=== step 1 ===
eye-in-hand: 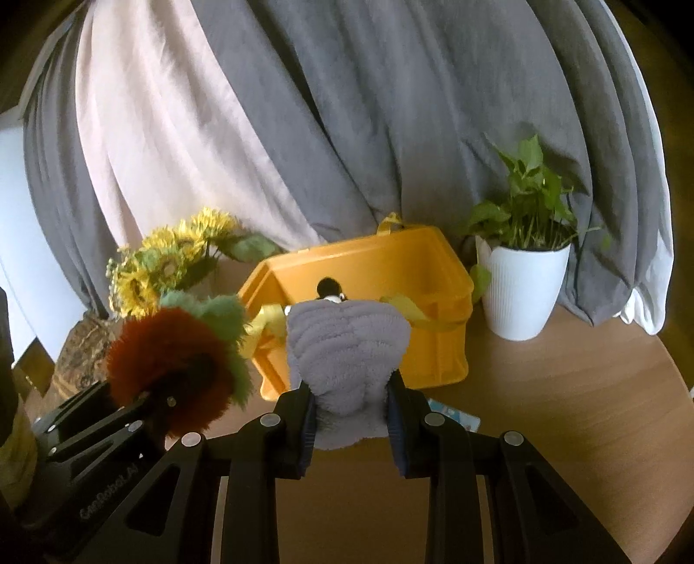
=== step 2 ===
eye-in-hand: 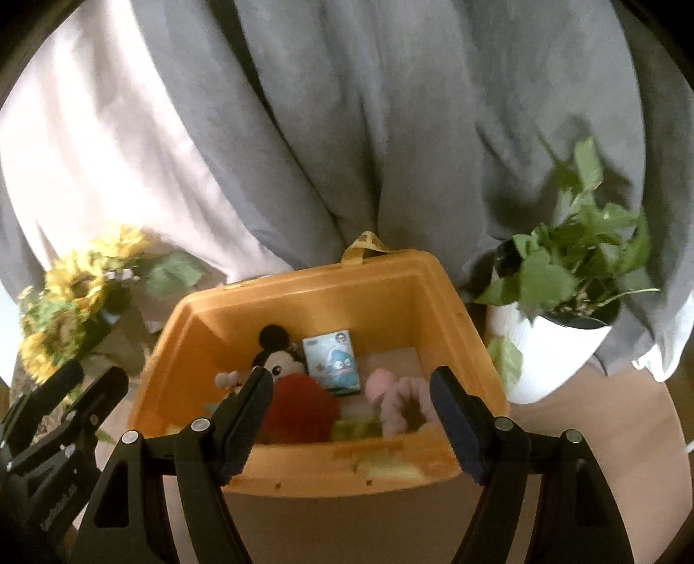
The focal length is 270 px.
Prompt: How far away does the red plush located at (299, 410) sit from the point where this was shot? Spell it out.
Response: two hundred twenty-four millimetres

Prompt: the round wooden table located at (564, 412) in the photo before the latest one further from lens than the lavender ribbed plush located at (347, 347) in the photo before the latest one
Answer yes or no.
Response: yes

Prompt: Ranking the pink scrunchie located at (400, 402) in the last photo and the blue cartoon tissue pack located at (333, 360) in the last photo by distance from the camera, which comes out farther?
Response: the blue cartoon tissue pack

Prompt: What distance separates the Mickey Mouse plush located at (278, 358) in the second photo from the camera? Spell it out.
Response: two hundred seventy-eight millimetres

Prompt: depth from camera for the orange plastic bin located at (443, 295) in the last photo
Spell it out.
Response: two hundred thirteen millimetres

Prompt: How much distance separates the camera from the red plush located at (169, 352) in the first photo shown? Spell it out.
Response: one hundred eleven millimetres

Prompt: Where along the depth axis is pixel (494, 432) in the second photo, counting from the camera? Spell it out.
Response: sixty-six millimetres

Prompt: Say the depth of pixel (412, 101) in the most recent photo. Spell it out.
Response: one hundred sixty millimetres

